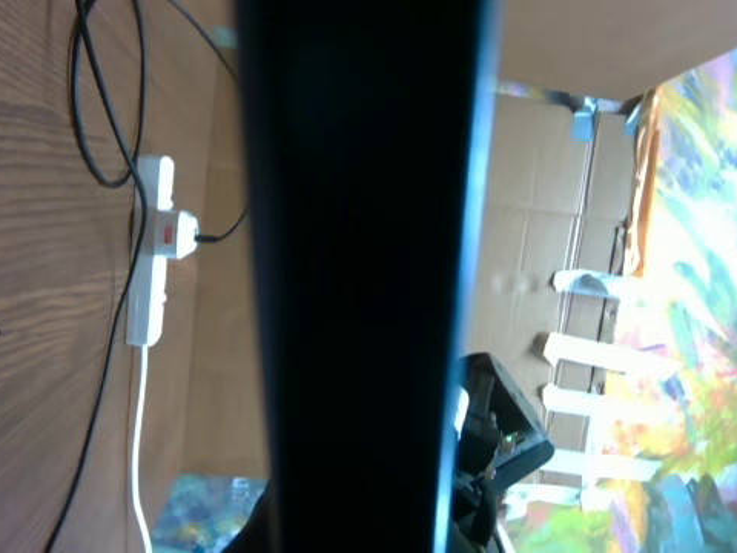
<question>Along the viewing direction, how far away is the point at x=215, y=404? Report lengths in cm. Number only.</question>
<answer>97.9</answer>
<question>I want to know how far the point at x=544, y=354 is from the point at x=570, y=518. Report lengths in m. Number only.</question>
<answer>0.399</answer>
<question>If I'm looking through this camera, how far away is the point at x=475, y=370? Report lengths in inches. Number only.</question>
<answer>10.8</answer>
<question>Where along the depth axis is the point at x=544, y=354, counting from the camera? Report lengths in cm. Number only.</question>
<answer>106.6</answer>
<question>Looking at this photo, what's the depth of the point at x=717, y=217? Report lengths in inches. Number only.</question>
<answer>42.6</answer>
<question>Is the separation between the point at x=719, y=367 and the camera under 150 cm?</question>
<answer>Yes</answer>
